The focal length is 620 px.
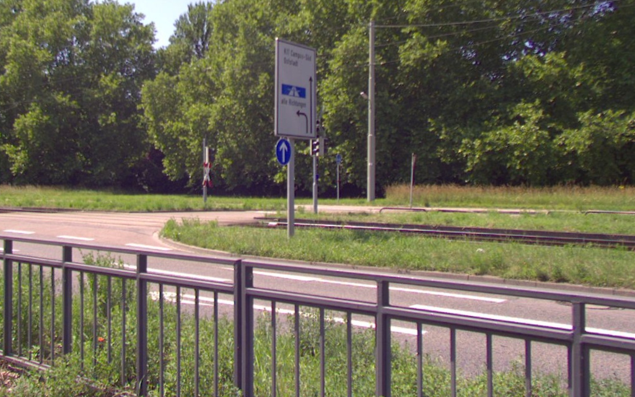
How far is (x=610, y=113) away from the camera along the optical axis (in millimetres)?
40761

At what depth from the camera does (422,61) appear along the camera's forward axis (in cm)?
4138

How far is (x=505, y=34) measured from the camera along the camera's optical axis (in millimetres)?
46433

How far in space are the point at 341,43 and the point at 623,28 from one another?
18472mm

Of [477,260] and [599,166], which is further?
[599,166]

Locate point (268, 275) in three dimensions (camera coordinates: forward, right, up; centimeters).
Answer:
(1087, -88, -131)

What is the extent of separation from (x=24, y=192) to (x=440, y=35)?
3656 cm

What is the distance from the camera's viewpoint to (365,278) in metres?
11.1

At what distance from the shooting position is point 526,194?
1408 inches

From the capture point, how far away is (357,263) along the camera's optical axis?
12.0 meters

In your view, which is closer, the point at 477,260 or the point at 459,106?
the point at 477,260

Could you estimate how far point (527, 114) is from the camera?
41.4 meters

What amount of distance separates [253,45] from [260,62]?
2.50 metres

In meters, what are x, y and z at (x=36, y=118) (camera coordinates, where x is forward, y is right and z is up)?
(56.61, -27.36, 7.57)

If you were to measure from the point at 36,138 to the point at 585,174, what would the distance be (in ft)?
151

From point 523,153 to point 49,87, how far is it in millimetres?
55574

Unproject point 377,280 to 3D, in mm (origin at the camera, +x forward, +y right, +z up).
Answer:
(10902, 960, -1340)

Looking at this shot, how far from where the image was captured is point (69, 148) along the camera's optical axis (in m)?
61.9

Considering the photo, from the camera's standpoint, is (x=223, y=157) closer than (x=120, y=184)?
Yes

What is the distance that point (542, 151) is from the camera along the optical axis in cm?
3970

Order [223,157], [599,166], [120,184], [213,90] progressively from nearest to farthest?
[599,166], [223,157], [213,90], [120,184]

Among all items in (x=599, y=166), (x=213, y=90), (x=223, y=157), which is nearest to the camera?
(x=599, y=166)

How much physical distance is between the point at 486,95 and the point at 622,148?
838cm
